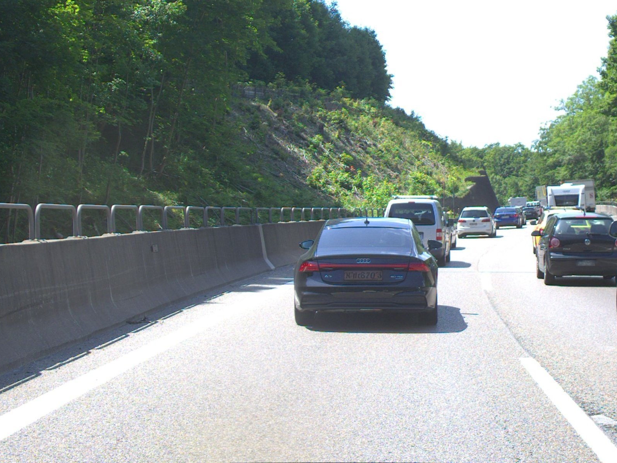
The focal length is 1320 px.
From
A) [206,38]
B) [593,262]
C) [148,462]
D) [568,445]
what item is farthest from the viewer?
[206,38]

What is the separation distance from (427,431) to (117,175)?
59966 millimetres

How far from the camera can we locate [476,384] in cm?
1134

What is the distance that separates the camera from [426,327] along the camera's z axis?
16886 mm

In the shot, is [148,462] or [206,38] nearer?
[148,462]

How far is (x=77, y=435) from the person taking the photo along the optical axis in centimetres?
873

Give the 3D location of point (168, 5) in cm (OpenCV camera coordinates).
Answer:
(-705, -1132, 6666)

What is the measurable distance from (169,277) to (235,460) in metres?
12.7

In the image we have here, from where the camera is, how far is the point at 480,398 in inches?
413

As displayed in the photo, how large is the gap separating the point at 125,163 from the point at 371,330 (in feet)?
178

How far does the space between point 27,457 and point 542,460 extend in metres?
3.09

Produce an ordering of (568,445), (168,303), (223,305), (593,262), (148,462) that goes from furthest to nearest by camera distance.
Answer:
(593,262) → (223,305) → (168,303) → (568,445) → (148,462)

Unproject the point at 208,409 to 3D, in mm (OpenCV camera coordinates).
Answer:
(-753, 1333, 9995)

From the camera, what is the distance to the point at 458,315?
1878 centimetres

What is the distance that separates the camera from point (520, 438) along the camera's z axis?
8.76 m

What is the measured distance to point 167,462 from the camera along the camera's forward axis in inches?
309

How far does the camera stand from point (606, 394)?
1083cm

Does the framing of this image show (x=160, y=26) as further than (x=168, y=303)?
Yes

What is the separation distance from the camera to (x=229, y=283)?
81.5 feet

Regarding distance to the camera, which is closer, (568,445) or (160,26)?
(568,445)

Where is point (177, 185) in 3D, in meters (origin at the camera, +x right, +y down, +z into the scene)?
(-7.71, -2.71, 77.85)

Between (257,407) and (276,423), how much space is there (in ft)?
2.57

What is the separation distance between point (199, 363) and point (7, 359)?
194 centimetres
